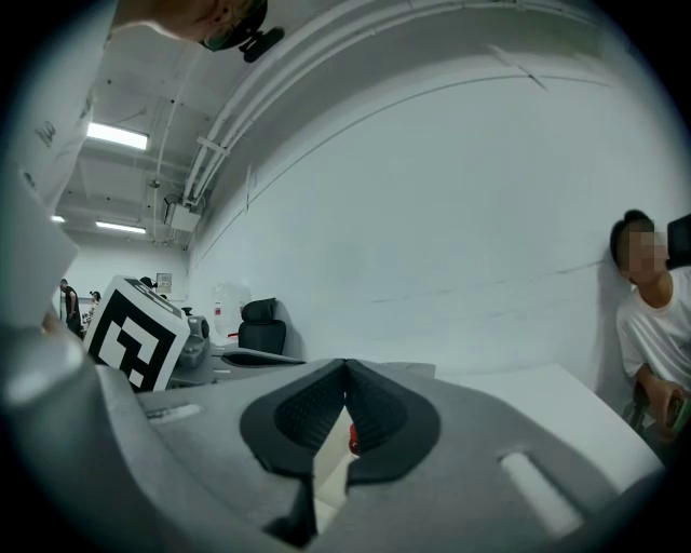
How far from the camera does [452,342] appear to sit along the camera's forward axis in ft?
1.637

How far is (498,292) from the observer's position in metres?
0.433

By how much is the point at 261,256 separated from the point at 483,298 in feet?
4.345

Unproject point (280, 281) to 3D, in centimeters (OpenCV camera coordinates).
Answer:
(-43.0, 3.6, 100.7)

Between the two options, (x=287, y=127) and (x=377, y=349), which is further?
(x=287, y=127)

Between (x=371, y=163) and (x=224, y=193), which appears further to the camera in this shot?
(x=224, y=193)

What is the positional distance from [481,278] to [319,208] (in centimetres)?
83.4

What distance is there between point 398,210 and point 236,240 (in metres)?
1.548

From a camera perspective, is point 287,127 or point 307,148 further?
point 287,127

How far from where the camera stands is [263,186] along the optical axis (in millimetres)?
1253

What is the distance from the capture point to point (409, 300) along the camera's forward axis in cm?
59.7

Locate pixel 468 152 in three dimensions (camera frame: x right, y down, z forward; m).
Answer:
(0.502, -0.510, 0.486)

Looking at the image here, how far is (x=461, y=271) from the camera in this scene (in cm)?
50.6

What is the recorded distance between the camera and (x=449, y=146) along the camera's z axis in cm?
52.6

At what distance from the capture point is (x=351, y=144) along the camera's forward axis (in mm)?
795

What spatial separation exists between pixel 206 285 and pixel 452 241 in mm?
2864

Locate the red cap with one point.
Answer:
(354, 436)

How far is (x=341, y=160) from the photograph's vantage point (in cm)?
82.0
